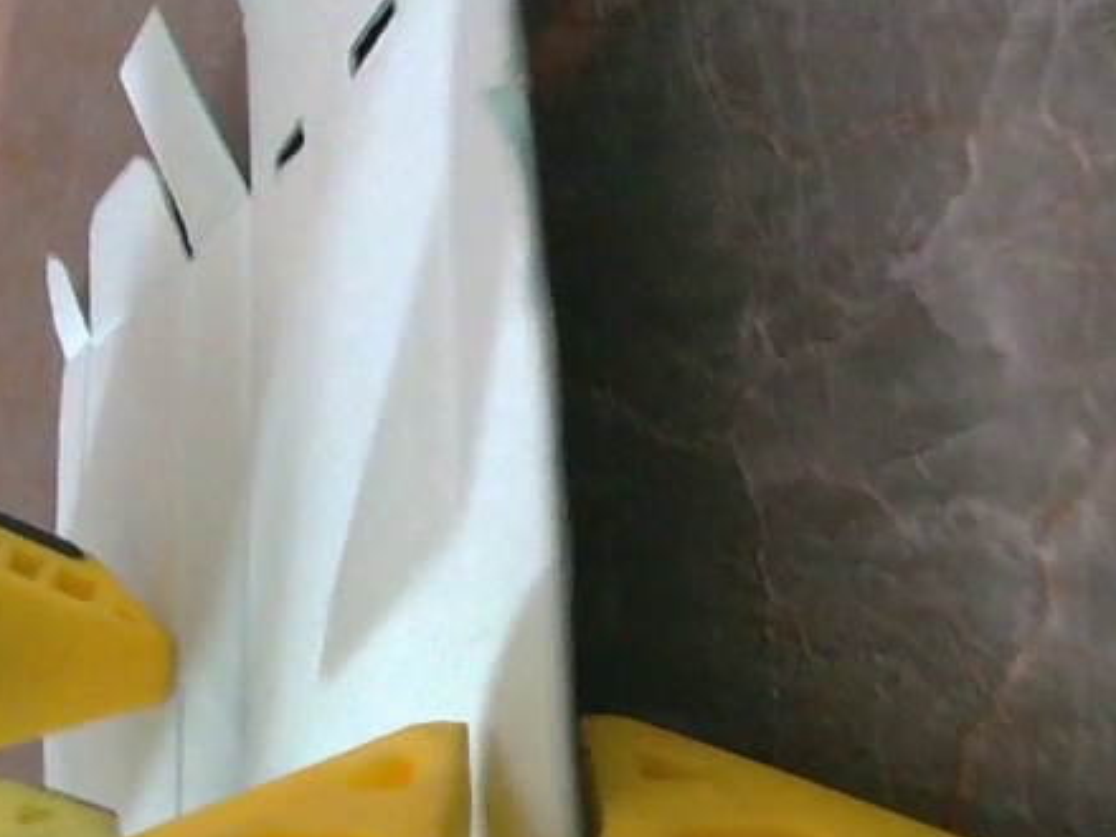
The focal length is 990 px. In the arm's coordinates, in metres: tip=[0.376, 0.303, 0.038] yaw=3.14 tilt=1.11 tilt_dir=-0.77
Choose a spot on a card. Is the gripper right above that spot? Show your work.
Card: pixel (384, 424)
Going straight down, the gripper lands at: (524, 763)
Gap right in the image ≈ -0.045 m
Gap up in the image ≈ 0.040 m
Image right, in the arm's axes = (cos(yaw), sin(yaw)) = (cos(3.14), sin(3.14)) = (-1.000, 0.002)
Image up, in the arm's axes = (-sin(yaw), cos(yaw)) = (-0.002, -1.000)
Move = gap right × image right + gap up × image up = -0.045 × (-1.000, 0.002) + 0.040 × (-0.002, -1.000) = (0.045, -0.040) m
Target = tip + move = (0.376, 0.303) + (0.045, -0.040) = (0.421, 0.263) m
Length of the move = √(0.045² + (-0.040)²) = 0.060 m
Lined up (within 0.02 m)? 0.060 ≥ 0.02, so no
